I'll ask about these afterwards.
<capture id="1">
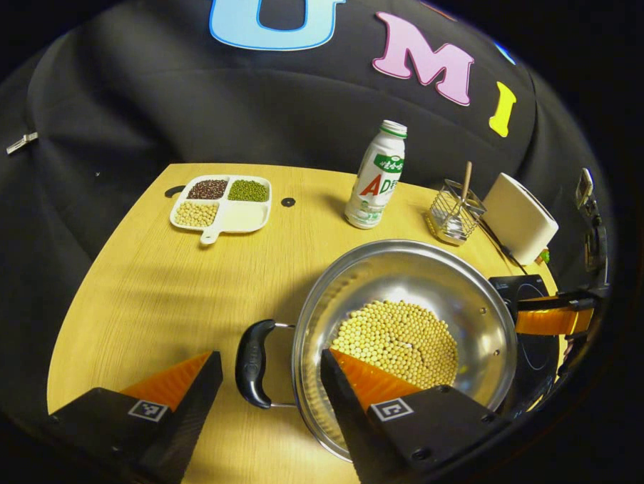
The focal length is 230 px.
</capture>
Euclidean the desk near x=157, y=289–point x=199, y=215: 151 millimetres.
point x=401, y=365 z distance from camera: 222 millimetres.
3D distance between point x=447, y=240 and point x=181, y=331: 483 millimetres.
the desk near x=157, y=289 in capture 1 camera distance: 219 millimetres.
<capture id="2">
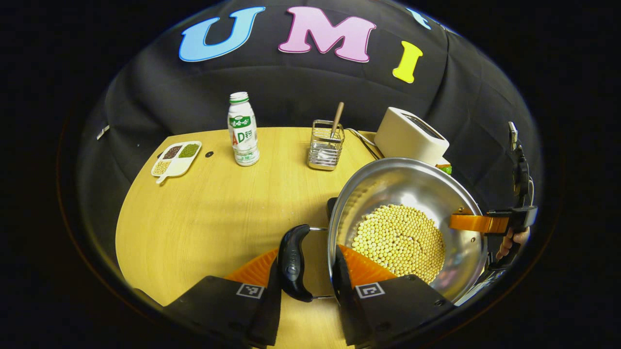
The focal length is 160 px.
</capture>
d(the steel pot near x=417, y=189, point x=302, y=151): 329 millimetres.
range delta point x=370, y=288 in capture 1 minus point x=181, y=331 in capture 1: 83 millimetres.
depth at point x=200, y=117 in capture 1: 408 millimetres.
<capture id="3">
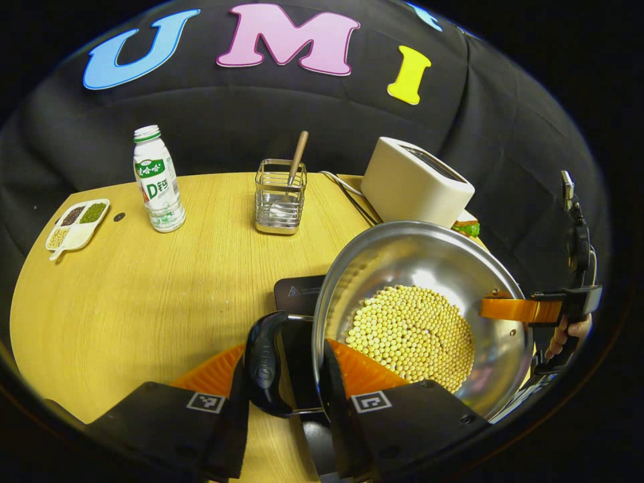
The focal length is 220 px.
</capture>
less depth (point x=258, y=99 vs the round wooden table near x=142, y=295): The round wooden table near x=142, y=295.
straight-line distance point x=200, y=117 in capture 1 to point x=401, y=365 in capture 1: 646 millimetres.
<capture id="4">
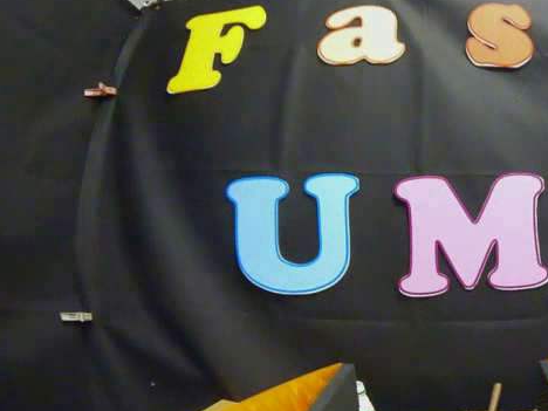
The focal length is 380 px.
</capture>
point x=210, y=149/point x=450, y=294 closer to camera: Point x=450, y=294.
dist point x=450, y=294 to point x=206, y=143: 776 millimetres.
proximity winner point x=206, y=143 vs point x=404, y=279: Point x=404, y=279.
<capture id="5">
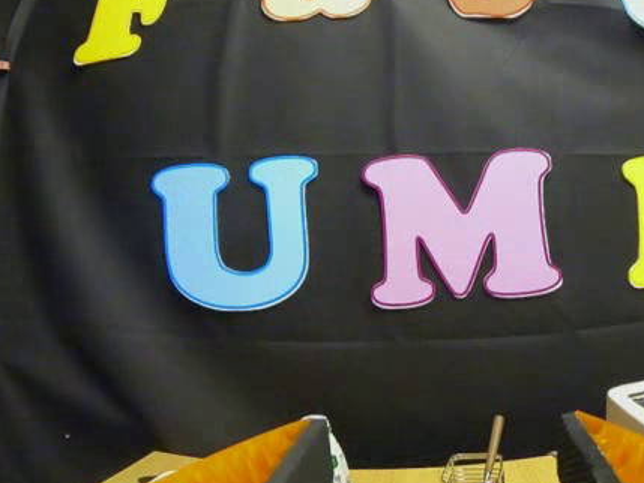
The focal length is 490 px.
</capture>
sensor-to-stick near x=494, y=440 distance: 596 millimetres.
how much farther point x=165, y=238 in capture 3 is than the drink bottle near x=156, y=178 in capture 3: 66 millimetres.
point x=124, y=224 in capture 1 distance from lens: 273 millimetres.
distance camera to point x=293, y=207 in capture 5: 919 millimetres.
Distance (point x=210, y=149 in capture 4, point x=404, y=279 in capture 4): 638 millimetres.
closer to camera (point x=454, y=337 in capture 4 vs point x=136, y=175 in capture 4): Point x=454, y=337 in capture 4.
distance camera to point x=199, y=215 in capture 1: 316 millimetres.
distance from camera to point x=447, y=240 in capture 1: 425 millimetres.
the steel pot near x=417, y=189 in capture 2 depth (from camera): 234 millimetres.
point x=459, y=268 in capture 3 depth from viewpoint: 253 millimetres.
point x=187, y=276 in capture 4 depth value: 991 millimetres.
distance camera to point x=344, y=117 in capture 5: 924 millimetres.
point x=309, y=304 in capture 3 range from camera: 211 millimetres.
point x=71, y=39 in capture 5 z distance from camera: 1001 millimetres.
